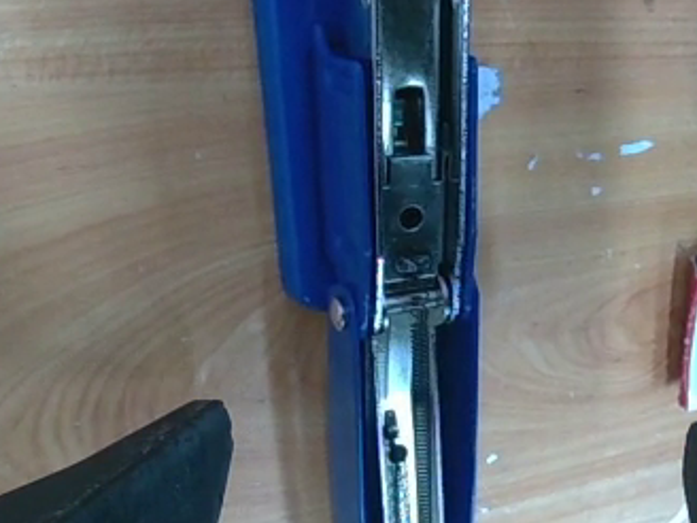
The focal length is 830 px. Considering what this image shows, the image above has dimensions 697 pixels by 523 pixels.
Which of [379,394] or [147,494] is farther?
[379,394]

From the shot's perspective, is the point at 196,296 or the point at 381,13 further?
the point at 196,296

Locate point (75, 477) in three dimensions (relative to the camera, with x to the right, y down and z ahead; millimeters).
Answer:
(-35, 28, 109)

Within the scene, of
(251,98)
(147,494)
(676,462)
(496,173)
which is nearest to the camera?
(147,494)

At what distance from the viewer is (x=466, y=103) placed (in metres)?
0.133

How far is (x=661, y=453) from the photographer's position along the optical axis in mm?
213

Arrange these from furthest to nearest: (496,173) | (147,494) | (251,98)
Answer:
(496,173) → (251,98) → (147,494)

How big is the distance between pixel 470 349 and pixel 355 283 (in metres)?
0.026

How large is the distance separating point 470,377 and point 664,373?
7.7 centimetres

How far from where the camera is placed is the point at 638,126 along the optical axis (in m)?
0.179

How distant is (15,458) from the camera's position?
0.154 meters

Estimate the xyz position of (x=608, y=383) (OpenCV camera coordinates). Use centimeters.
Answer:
(6.5, 3.0, 19.8)

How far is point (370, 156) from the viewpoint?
12.9cm

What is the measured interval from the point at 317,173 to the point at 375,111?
0.022 meters

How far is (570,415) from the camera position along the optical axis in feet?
0.647

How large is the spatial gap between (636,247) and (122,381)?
0.379 feet

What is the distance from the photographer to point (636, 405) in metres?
0.204

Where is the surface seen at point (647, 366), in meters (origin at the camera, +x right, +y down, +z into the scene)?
(0.075, 0.026, 0.201)

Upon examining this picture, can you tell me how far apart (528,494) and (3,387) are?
0.396ft

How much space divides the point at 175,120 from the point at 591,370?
11.2 centimetres

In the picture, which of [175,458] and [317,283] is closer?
[175,458]

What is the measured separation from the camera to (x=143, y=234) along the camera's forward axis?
0.150 metres

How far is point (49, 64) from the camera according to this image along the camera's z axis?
13.8 cm
